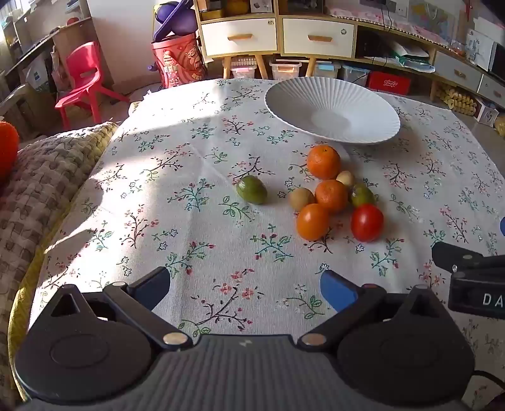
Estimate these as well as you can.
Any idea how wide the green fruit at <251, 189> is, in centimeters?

3.5 cm

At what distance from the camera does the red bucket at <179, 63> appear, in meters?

1.027 m

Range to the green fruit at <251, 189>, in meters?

0.243 m

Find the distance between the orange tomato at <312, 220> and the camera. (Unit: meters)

0.209 m

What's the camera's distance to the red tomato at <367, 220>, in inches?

7.9 in

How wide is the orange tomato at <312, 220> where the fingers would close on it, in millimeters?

32 mm

